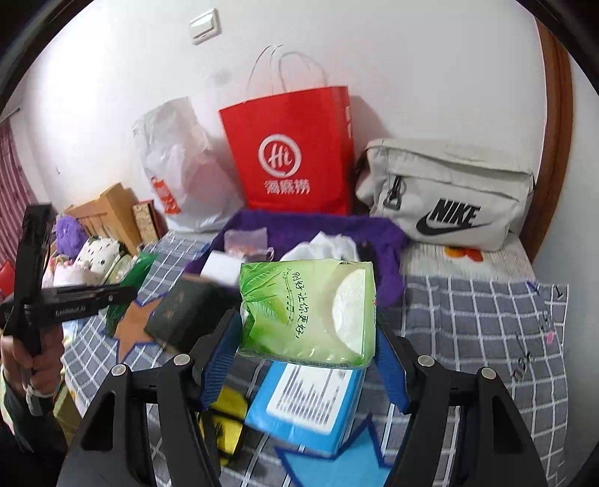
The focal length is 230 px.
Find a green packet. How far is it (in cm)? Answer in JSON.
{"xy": [306, 311], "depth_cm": 10.4}
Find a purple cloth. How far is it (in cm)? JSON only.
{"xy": [288, 229], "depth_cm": 46.7}
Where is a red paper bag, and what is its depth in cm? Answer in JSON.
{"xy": [292, 142], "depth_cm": 37.4}
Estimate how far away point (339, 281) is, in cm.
10.7
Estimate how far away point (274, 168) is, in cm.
42.1
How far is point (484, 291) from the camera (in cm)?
28.5
